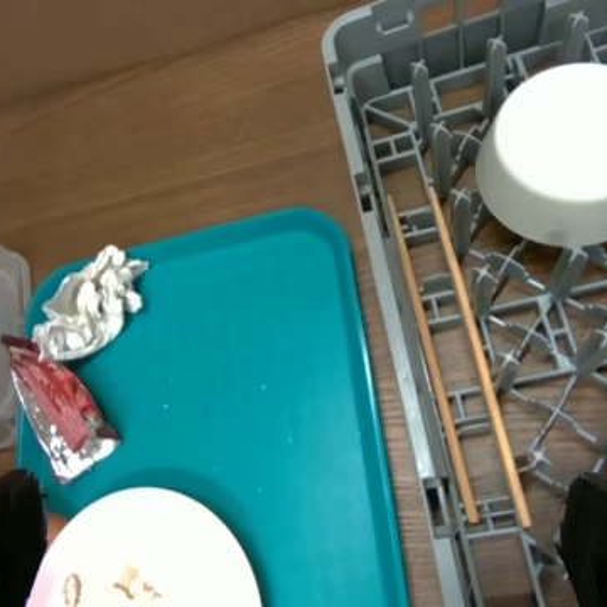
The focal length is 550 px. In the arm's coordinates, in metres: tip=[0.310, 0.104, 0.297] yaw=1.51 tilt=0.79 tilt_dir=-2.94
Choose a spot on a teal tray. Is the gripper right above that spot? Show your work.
Teal tray: at (230, 378)
Where the gripper would land: (416, 490)
Error right in the image ≈ -0.142 m
Error up in the image ≈ 0.085 m
Image right, in the arm's axes = (cos(yaw), sin(yaw)) = (cos(1.51), sin(1.51)) = (0.061, 0.998)
Image up, in the arm's axes = (-sin(yaw), cos(yaw)) = (-0.998, 0.061)
Move = error right × image right + error up × image up = -0.142 × (0.061, 0.998) + 0.085 × (-0.998, 0.061) = (-0.093, -0.137) m
New position = tip + move = (0.310, 0.104) + (-0.093, -0.137) = (0.217, -0.033) m
Distance to move = √((-0.093)² + (-0.137)²) = 0.166 m
Lined up (within 0.02 m)? 0.166 ≥ 0.02, so no
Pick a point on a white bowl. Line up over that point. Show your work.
White bowl: at (570, 162)
Where the gripper would land: (416, 490)
Error right in the image ≈ 0.108 m
Error up in the image ≈ 0.186 m
Image right, in the arm's axes = (cos(yaw), sin(yaw)) = (cos(1.51), sin(1.51)) = (0.061, 0.998)
Image up, in the arm's axes = (-sin(yaw), cos(yaw)) = (-0.998, 0.061)
Move = error right × image right + error up × image up = 0.108 × (0.061, 0.998) + 0.186 × (-0.998, 0.061) = (-0.179, 0.119) m
New position = tip + move = (0.310, 0.104) + (-0.179, 0.119) = (0.131, 0.223) m
Distance to move = √((-0.179)² + 0.119²) = 0.215 m
Already lined up (within 0.02 m)? 0.215 ≥ 0.02, so no
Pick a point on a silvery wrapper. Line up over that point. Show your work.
Silvery wrapper: at (95, 300)
Where the gripper would land: (416, 490)
Error right in the image ≈ -0.257 m
Error up in the image ≈ 0.151 m
Image right, in the arm's axes = (cos(yaw), sin(yaw)) = (cos(1.51), sin(1.51)) = (0.061, 0.998)
Image up, in the arm's axes = (-sin(yaw), cos(yaw)) = (-0.998, 0.061)
Move = error right × image right + error up × image up = -0.257 × (0.061, 0.998) + 0.151 × (-0.998, 0.061) = (-0.166, -0.247) m
New position = tip + move = (0.310, 0.104) + (-0.166, -0.247) = (0.144, -0.143) m
Distance to move = √((-0.166)² + (-0.247)²) = 0.298 m
Already lined up (within 0.02 m)? 0.298 ≥ 0.02, so no
